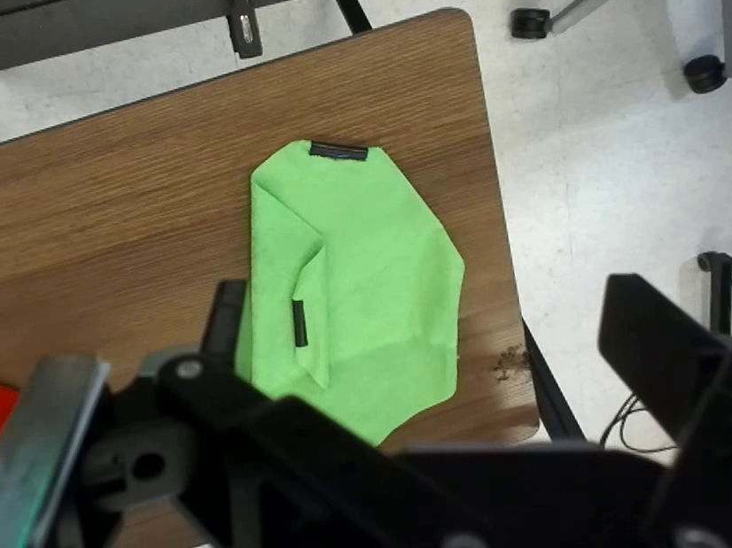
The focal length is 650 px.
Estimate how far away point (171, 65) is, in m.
1.148
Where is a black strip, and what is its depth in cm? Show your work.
Location: (297, 303)
Edge pixels: (298, 300), (301, 346)
Size in the image = √((301 - 298)² + (346 - 300)²) = 46 px
Real size ≈ 4.3 cm
Distance from the camera = focal length · real size / size in the image = 650 · 4.3 / 46 = 60.8 cm
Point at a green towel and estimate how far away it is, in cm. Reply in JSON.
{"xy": [356, 254], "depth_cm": 57.5}
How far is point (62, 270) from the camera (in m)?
0.551
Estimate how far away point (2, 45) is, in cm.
47.5
